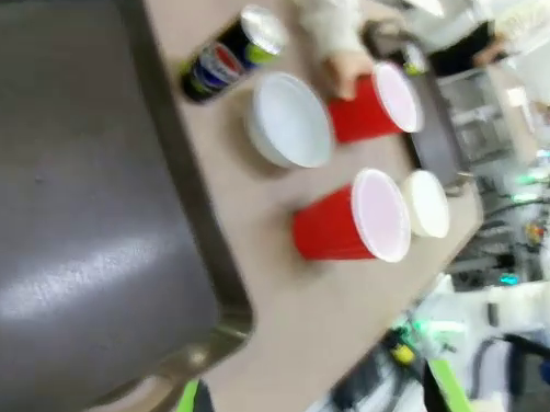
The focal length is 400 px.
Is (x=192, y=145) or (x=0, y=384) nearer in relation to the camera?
(x=0, y=384)

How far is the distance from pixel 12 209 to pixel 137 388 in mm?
183

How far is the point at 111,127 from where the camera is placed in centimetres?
34.1

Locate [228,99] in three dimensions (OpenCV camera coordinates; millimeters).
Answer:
(-57, -130, 471)

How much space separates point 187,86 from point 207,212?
0.454 ft

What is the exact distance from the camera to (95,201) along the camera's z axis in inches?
12.46

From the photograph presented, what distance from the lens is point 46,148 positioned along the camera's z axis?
0.943 ft

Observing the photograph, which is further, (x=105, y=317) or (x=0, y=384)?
(x=105, y=317)

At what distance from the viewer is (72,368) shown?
267 millimetres

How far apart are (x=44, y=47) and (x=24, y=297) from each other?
0.21 meters

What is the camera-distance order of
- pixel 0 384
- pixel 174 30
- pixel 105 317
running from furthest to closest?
1. pixel 174 30
2. pixel 105 317
3. pixel 0 384

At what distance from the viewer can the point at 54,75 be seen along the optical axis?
0.30 m

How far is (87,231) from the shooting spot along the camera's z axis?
1.002 feet

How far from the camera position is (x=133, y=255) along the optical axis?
334 mm

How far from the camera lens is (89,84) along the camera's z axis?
33.0 cm

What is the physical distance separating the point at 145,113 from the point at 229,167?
0.391 feet

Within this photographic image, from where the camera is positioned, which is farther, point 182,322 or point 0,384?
point 182,322

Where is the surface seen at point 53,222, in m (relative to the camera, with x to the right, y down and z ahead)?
(-0.177, 0.011, 0.284)

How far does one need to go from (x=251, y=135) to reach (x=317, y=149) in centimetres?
9.9

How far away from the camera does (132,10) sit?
1.183 feet

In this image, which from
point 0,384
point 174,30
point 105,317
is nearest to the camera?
point 0,384

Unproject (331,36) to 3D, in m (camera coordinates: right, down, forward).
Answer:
(0.083, -0.255, 0.558)

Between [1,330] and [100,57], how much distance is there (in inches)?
10.22
